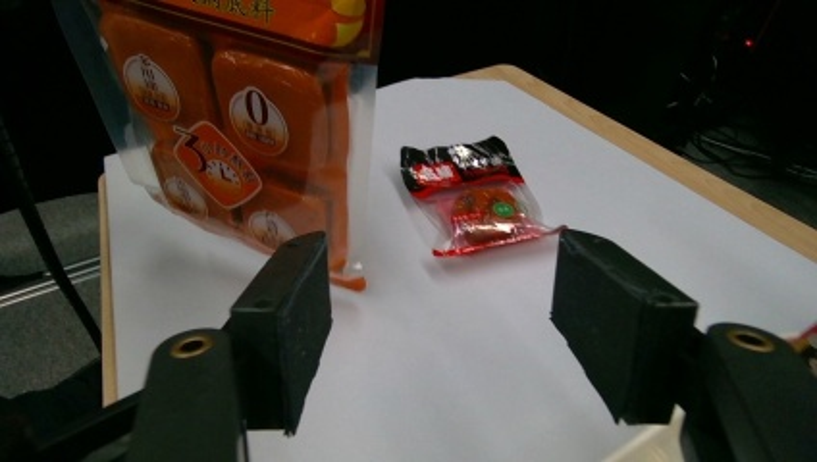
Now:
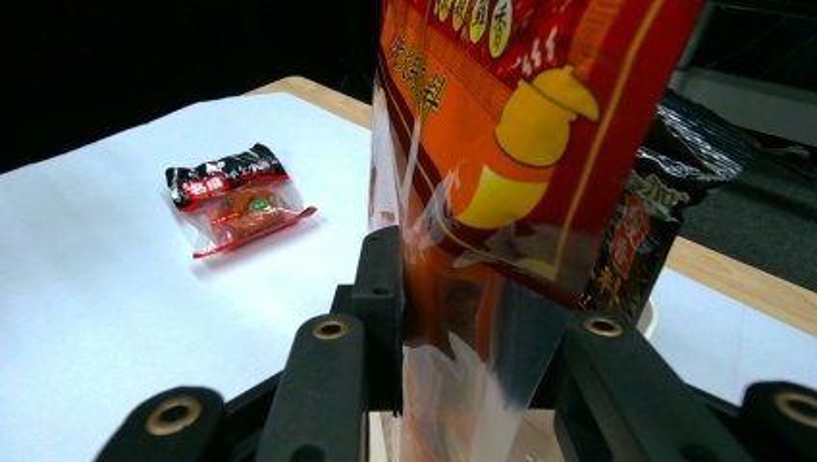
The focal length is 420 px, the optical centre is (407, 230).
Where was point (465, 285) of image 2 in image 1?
on the gripper
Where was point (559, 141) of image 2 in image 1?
moved
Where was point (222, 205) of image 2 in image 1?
[460, 199]
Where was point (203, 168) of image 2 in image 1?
[436, 153]
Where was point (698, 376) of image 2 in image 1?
out of view
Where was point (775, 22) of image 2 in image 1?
out of view
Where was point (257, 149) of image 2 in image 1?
[491, 142]
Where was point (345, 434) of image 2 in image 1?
on the gripper
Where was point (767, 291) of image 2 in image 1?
out of view
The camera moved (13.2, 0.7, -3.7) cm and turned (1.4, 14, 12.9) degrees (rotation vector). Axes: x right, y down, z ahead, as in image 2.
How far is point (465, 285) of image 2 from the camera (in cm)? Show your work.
Same point in image 1: it moves with the camera, so can't triangulate
Estimated depth ≈ 6.9 cm
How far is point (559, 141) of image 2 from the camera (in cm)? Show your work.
Same point in image 1: it moved, so can't triangulate
Estimated depth ≈ 4.7 cm
